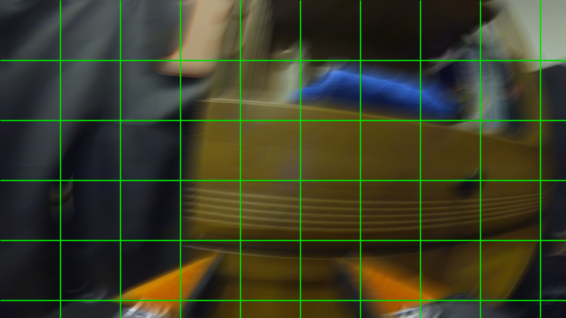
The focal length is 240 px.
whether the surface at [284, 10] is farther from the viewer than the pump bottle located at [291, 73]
yes

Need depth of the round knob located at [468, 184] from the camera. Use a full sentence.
In camera coordinates, the round knob located at [468, 184] has a depth of 7.5in.

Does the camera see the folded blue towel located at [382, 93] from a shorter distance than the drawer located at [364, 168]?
no

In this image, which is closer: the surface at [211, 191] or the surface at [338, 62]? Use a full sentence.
In the depth comparison of the surface at [211, 191] and the surface at [338, 62], the closer one is the surface at [211, 191].

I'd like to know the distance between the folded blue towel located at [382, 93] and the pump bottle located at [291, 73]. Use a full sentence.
The estimated distance from the pump bottle located at [291, 73] to the folded blue towel located at [382, 93] is 9.6in.

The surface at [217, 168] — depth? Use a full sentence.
Along the camera's viewing axis, the surface at [217, 168] is 7.5in out.

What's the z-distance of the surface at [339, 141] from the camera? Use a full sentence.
The camera is separated from the surface at [339, 141] by 7.8in.

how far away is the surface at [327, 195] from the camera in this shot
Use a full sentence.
The range from the camera to the surface at [327, 195] is 7.6in.

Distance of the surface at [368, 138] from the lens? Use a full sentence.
The surface at [368, 138] sits 7.9in from the camera.

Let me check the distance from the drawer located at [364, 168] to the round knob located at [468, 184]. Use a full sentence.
The distance of the drawer located at [364, 168] from the round knob located at [468, 184] is about 4.8in.

